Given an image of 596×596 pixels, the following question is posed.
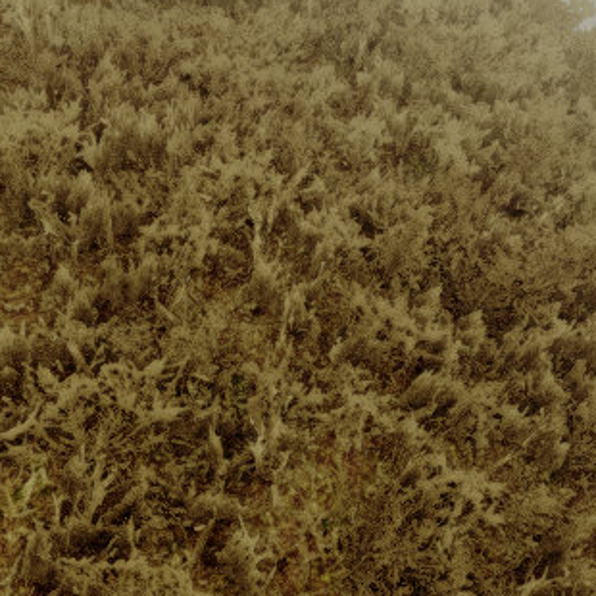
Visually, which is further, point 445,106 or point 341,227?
point 445,106

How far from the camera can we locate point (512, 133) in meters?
4.67

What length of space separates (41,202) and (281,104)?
5.66ft

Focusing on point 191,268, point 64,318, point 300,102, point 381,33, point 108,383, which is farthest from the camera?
point 381,33

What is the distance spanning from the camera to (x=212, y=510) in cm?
297

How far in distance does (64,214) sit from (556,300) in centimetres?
335

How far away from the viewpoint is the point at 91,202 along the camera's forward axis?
3.57m

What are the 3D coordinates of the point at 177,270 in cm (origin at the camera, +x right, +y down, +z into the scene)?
(-68, -19, 374)

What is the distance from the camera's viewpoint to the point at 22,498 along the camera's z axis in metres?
3.02

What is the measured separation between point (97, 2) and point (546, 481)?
447 cm

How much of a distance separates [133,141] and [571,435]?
321 cm

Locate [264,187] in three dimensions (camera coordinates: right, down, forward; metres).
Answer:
(-0.20, -0.71, 3.86)

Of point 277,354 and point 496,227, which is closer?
point 277,354

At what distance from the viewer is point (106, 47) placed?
4.37 metres

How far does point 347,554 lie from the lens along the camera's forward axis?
3103mm

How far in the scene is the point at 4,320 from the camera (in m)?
3.41

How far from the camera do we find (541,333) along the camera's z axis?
4.01m

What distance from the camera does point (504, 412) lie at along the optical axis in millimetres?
3475

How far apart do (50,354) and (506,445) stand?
2.54 metres

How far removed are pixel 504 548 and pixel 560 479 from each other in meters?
0.59

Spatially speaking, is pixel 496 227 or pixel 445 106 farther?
pixel 445 106

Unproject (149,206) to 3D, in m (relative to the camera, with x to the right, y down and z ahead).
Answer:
(-0.87, -0.57, 3.77)

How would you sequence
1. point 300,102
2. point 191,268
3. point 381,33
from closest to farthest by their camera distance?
point 191,268 → point 300,102 → point 381,33
